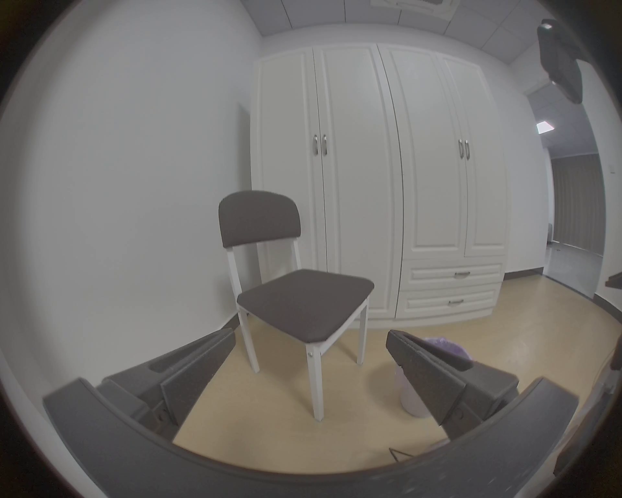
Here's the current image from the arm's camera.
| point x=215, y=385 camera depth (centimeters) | 56.0 |
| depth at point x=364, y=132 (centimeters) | 71.7 |
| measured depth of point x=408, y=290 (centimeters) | 84.4 |
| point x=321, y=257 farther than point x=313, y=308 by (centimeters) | 44.7 |
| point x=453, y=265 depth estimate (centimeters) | 76.6 |
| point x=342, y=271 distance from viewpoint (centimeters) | 89.0 |
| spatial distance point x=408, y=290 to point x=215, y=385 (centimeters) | 108.6 |
